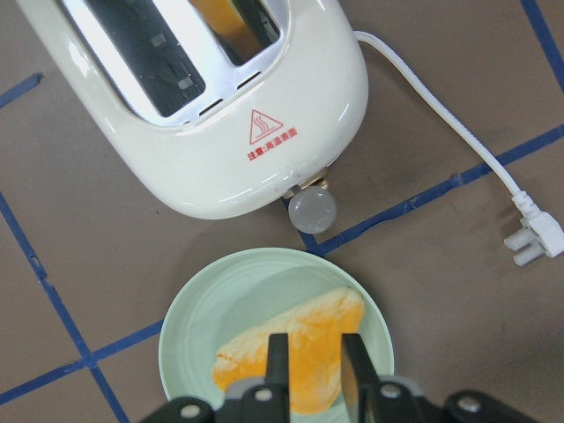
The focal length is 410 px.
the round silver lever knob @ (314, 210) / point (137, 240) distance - 21.9 centimeters
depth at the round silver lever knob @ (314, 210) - 20.4 centimeters
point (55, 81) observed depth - 35.5 centimeters
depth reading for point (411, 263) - 34.5 centimeters
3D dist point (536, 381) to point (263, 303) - 24.3 centimeters
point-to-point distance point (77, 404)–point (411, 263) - 34.0 centimeters
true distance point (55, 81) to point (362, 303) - 32.4 centimeters
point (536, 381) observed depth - 34.7 centimeters
